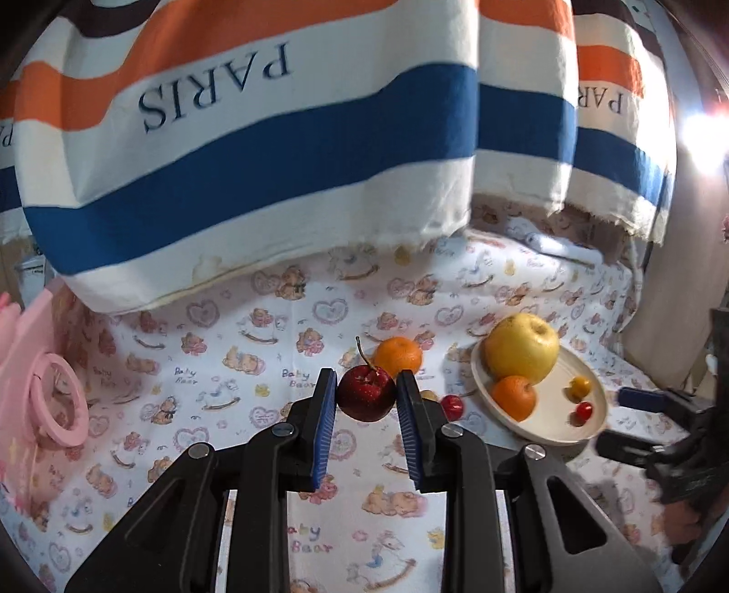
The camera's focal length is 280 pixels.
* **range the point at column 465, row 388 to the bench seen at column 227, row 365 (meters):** 0.268
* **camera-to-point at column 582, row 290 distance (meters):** 0.332
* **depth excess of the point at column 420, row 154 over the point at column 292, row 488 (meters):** 0.076
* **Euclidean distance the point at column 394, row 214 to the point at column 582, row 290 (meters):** 0.361
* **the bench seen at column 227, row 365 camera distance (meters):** 0.281
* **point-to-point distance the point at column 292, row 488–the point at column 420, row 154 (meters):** 0.167
